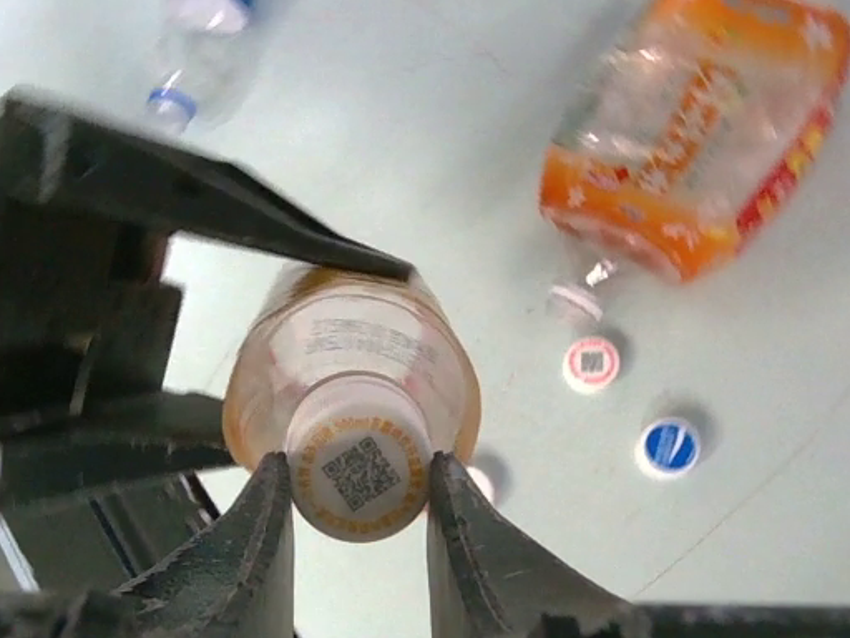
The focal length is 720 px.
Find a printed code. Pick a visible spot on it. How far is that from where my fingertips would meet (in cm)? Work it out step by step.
Where the fingertips would meet: pixel (364, 469), depth ≈ 14.9 cm
Printed code: pixel (359, 472), depth ≈ 13.8 cm
Forward = object depth - fingertip depth = 13.8 - 14.9 = -1.1 cm
Right of the fingertips ≈ -0.1 cm
Down from the fingertips ≈ -0.1 cm
Distance = sqrt(forward^2 + right^2 + down^2) = sqrt((-1.1)^2 + (-0.1)^2 + (-0.1)^2) = 1.1 cm
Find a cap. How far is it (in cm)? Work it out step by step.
Pixel: (668, 449)
Opposite edges: (636, 448), (699, 448)
Apparent span = 699 - 636 = 63 px
Real span ≈ 3.0 cm
Distance = focal length * real span / apparent span = 720 * 3.0 / 63 = 34.3 cm
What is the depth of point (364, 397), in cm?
14.0
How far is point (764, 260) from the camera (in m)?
0.38
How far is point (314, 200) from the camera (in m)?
0.46
